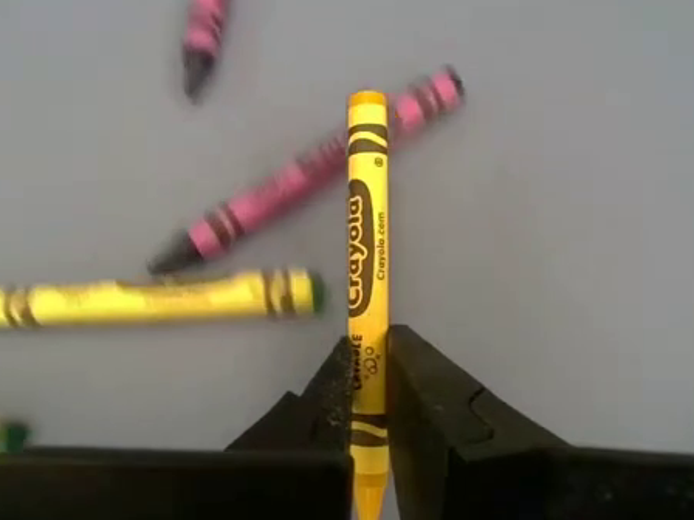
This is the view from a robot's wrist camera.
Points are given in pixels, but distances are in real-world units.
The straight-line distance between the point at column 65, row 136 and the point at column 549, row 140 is 5 in.
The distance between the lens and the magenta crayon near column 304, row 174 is 5 in.
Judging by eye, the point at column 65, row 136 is 5 in from the camera.
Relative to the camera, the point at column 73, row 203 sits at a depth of 5 in.
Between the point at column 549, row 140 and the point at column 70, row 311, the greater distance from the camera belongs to the point at column 549, row 140.
